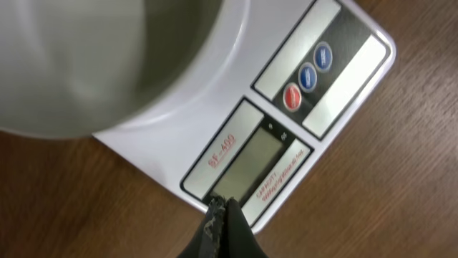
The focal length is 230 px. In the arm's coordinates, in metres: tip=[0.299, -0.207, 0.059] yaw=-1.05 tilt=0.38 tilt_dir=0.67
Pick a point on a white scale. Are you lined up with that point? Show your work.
White scale: pixel (231, 140)
Spot straight below the gripper: (232, 178)
Offset right in the picture ≈ 0.000 m
Offset up in the picture ≈ 0.023 m
Picture right, in the arm's axes = (cos(yaw), sin(yaw)) = (cos(-1.05), sin(-1.05)) = (0.498, -0.867)
Picture up, in the arm's axes = (-sin(yaw), cos(yaw)) = (0.867, 0.498)
Move = offset right × picture right + offset up × picture up = 0.000 × (0.498, -0.867) + 0.023 × (0.867, 0.498) = (0.020, 0.011) m
New position = tip + move = (0.299, -0.207) + (0.020, 0.011) = (0.319, -0.196) m
Distance to move = √(0.020² + 0.011²) = 0.023 m
Lined up (within 0.02 m)? 0.023 ≥ 0.02, so no
